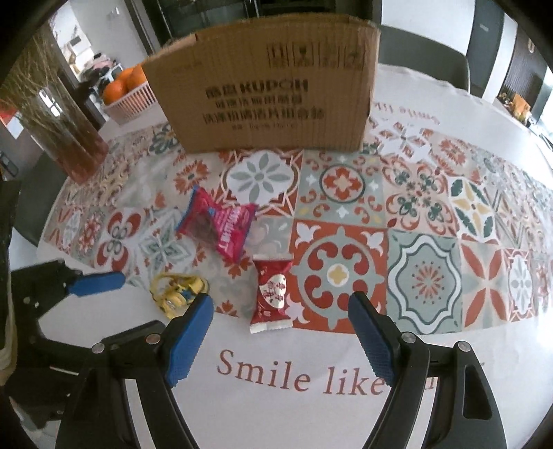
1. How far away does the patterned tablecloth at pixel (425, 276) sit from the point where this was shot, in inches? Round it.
Around 7in.
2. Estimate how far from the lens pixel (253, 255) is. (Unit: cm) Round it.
Around 20cm.
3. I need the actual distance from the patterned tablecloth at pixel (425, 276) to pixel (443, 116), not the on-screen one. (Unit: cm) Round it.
Around 33cm.
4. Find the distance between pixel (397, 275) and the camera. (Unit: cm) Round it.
Around 17cm.
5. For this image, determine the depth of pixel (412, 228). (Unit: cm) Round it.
Around 19cm.
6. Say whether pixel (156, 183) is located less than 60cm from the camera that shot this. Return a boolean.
True
